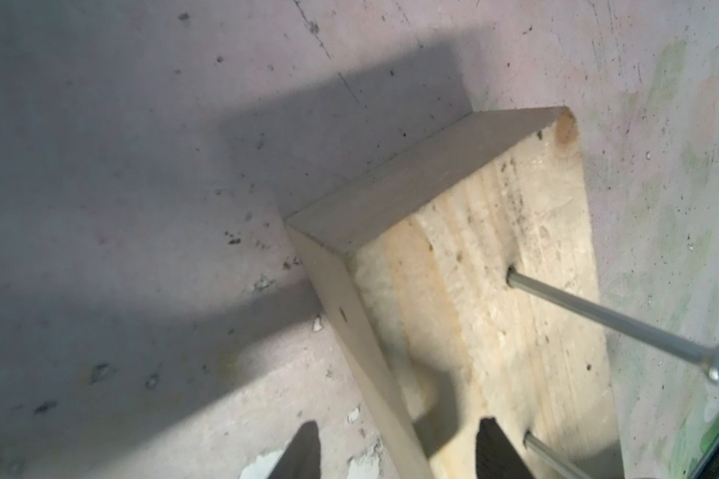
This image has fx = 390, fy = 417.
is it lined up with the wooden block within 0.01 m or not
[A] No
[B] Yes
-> A
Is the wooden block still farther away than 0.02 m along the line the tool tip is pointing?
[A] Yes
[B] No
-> B
